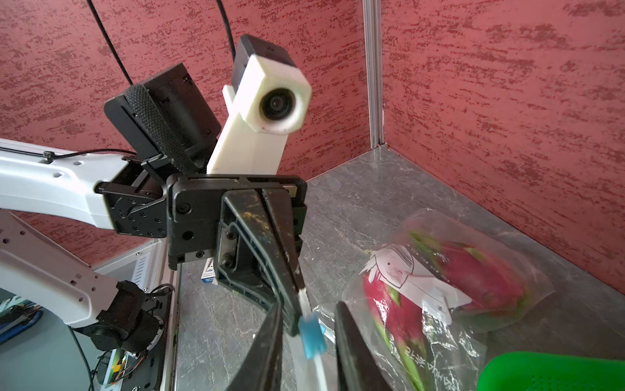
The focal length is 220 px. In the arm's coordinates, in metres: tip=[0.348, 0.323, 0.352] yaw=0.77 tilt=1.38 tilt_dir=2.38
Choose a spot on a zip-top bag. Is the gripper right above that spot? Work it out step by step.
Zip-top bag: at (423, 281)
Where the gripper would land: (312, 322)
Error right in the image ≈ 0.124 m
Error up in the image ≈ 0.141 m
Image right, in the arm's axes = (cos(yaw), sin(yaw)) = (cos(0.77), sin(0.77)) = (0.718, 0.696)
Image up, in the arm's axes = (-sin(yaw), cos(yaw)) = (-0.696, 0.718)
Move = error right * image right + error up * image up = 0.124 * (0.718, 0.696) + 0.141 * (-0.696, 0.718) = (-0.009, 0.188) m
Goal = tip + move = (0.348, 0.323) + (-0.009, 0.188) = (0.339, 0.511) m
Distance to move = sqrt((-0.009)^2 + 0.188^2) = 0.188 m
Lined up (within 0.02 m)? 0.188 >= 0.02, so no
